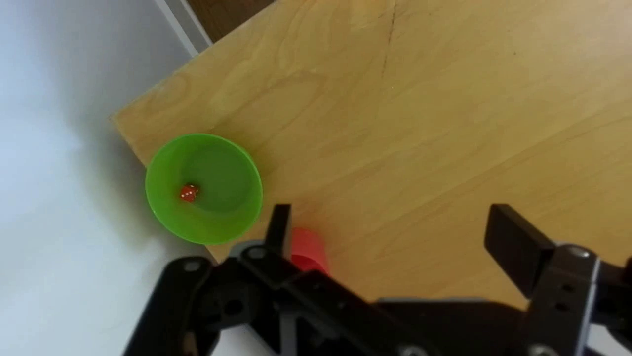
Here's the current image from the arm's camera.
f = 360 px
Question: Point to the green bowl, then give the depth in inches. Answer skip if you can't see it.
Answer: (221, 178), 16.2 in

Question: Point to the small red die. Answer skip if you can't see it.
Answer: (188, 193)

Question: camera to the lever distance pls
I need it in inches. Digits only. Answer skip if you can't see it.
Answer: skip

